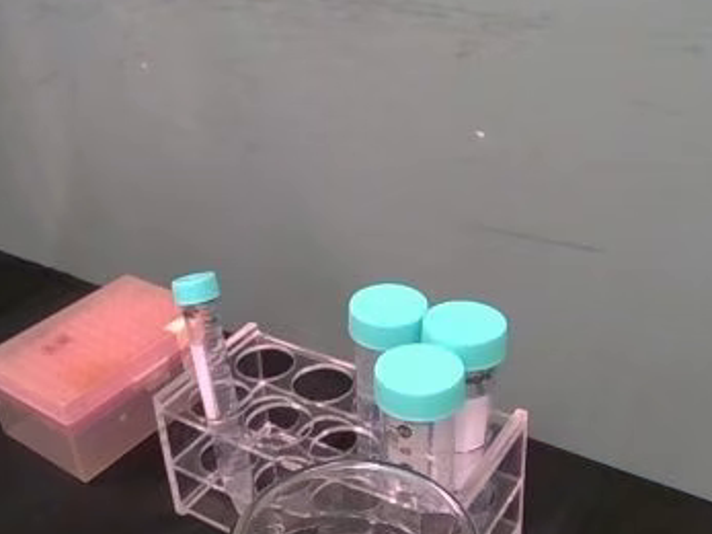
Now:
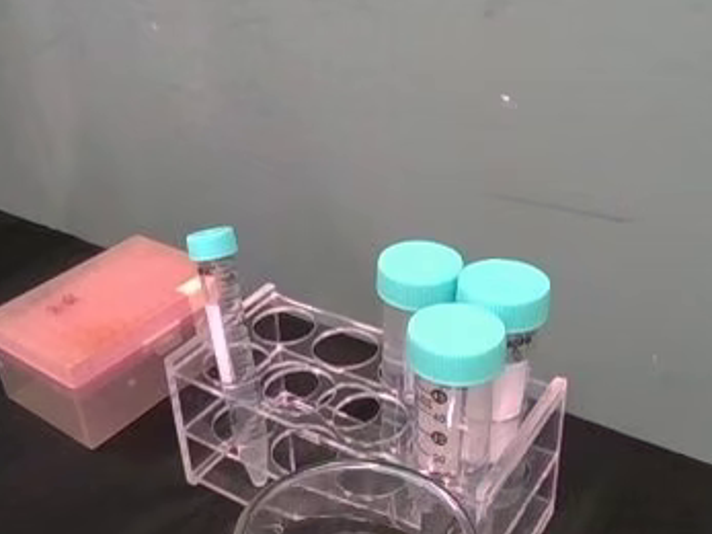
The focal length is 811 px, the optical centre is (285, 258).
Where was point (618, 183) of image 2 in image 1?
[589, 214]
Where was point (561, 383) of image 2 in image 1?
[522, 414]
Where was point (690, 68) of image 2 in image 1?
[652, 106]
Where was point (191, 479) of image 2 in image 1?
[180, 509]
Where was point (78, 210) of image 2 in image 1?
[71, 247]
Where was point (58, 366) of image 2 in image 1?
[52, 404]
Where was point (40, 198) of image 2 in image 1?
[33, 231]
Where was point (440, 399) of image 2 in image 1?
[405, 434]
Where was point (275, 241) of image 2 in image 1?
[264, 272]
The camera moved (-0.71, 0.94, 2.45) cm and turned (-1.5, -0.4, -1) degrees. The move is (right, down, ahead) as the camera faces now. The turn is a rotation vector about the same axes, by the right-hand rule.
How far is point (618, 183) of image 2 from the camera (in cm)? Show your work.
Match in image 1: (589, 214)
Lens distortion: small
Without the rotation = (589, 214) rotated by (1.5, 0.4, 1) degrees = (597, 198)
Disparity in x = 597 − 618 = -21 px
Pixels from centre = 597 − 285 = 312 px
Depth = (focal length × move right − pixels from centre × move ahead) / disparity = (811 × (-0.71) − 312 × 2.45) / (-21) = (-575.81 − 764.4) / (-21) = -1340.21 / (-21) = 63.8 cm
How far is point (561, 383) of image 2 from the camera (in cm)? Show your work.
Match in image 1: (522, 414)
Lens distortion: small
Without the rotation = (522, 414) rotated by (1.5, 0.4, 1) degrees = (524, 397)
Disparity in x = 524 − 561 = -37 px
Pixels from centre = 524 − 285 = 239 px
Depth = (focal length × move right − pixels from centre × move ahead) / disparity = (811 × (-0.71) − 239 × 2.45) / (-37) = (-575.81 − 585.55) / (-37) = -1161.36 / (-37) = 31.4 cm
